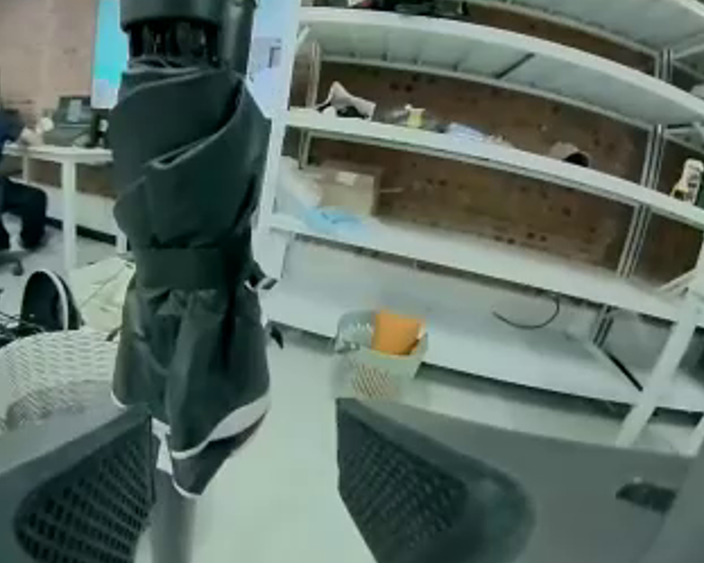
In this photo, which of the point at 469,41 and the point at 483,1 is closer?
the point at 469,41

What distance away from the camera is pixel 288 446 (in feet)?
3.522

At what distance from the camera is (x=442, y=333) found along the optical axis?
1699mm

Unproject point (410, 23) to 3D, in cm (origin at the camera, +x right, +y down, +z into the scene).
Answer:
(26.6, -90.2, 106.6)

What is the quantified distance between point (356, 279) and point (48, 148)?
196.3 cm

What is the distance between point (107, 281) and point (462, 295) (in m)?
1.912

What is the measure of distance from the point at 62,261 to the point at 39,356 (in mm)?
1533

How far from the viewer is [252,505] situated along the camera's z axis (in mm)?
840

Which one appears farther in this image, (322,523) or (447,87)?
(447,87)

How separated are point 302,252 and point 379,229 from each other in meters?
0.723

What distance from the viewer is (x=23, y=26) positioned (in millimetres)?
1457

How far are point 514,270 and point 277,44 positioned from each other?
4.439ft

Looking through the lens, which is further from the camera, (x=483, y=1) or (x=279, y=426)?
(x=483, y=1)

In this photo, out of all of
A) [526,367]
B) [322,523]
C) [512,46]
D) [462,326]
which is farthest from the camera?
[462,326]

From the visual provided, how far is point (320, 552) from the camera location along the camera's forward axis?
2.575ft

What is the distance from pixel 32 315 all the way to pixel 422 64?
2.077m

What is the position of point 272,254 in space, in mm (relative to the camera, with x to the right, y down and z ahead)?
(-458, -157, 1972)

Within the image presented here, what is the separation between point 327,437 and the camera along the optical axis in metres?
1.164

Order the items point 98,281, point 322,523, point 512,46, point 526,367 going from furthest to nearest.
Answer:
point 526,367 → point 98,281 → point 512,46 → point 322,523

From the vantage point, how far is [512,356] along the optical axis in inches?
64.27

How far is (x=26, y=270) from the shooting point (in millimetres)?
1368

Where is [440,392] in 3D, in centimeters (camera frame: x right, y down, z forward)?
(39.4, 48.1, 153.6)

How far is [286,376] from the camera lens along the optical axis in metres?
1.387
